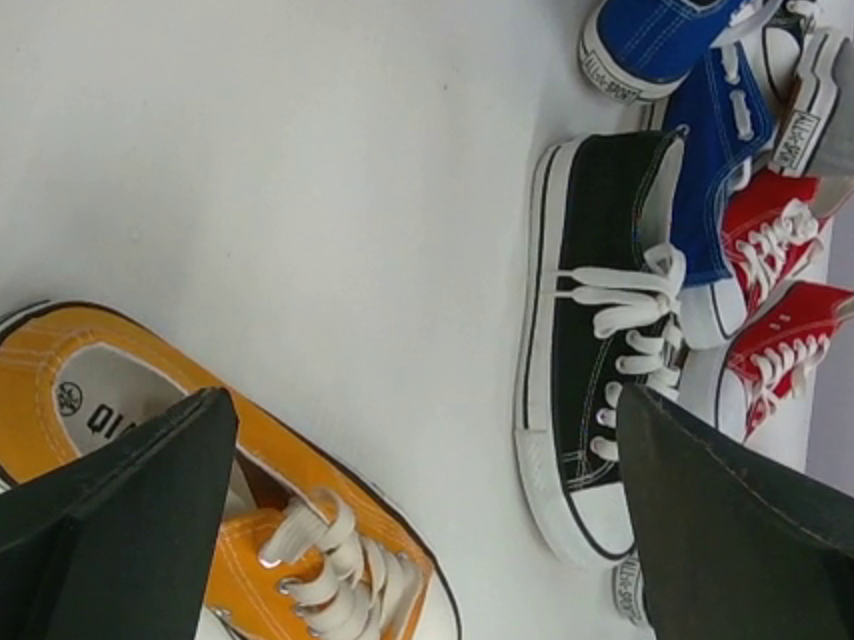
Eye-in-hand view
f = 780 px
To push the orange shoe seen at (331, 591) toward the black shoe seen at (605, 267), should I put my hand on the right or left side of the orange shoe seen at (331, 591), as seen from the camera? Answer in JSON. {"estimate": "left"}
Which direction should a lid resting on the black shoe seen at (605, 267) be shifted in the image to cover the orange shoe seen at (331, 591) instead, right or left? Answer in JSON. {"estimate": "left"}
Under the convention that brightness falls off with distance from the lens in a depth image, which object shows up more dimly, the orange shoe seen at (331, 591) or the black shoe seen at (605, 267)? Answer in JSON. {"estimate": "the black shoe"}
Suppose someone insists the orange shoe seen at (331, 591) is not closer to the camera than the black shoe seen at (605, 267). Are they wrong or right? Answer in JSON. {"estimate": "wrong"}
